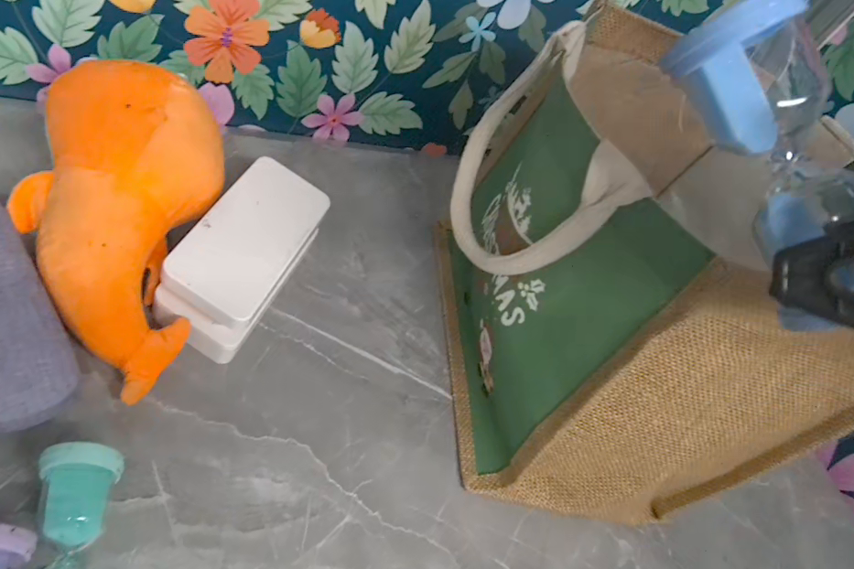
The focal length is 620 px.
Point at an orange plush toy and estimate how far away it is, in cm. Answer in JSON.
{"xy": [134, 131], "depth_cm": 39.4}
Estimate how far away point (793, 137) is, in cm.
21.1
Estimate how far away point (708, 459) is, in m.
0.392
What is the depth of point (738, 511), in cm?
53.1
